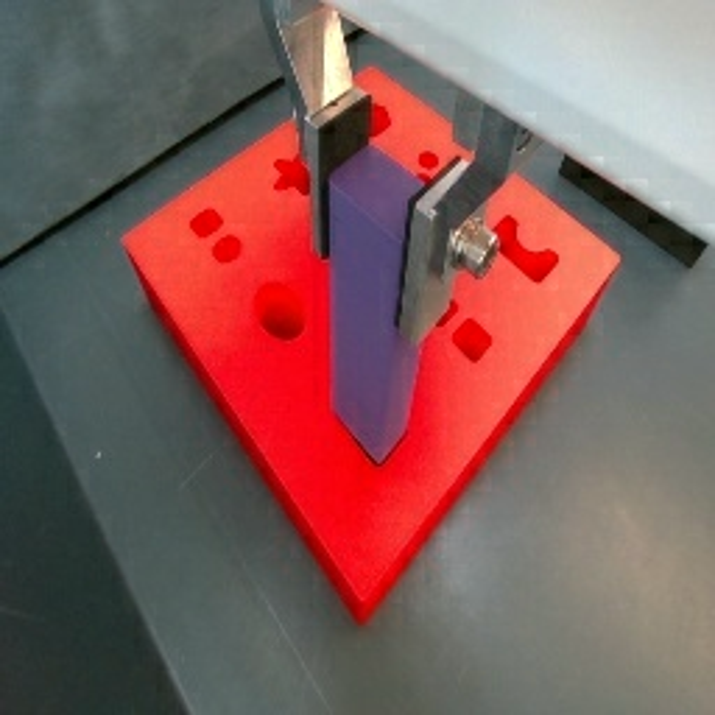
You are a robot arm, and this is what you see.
please estimate depth for the surface at x=85, y=473
Use centimetres. 26.4 cm
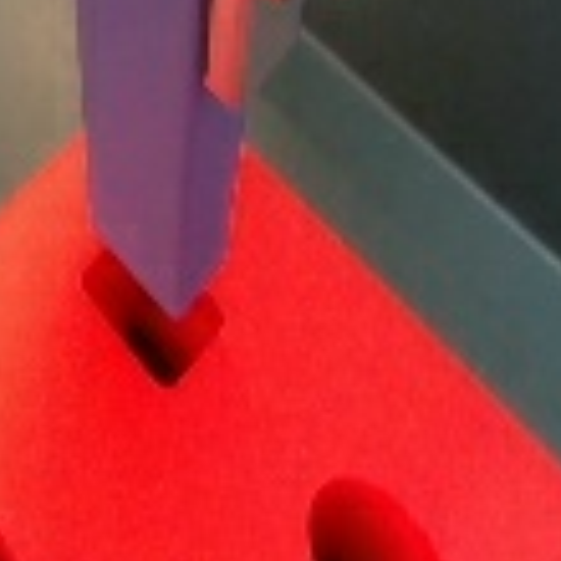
please estimate depth for the surface at x=216, y=527
Use centimetres. 19.6 cm
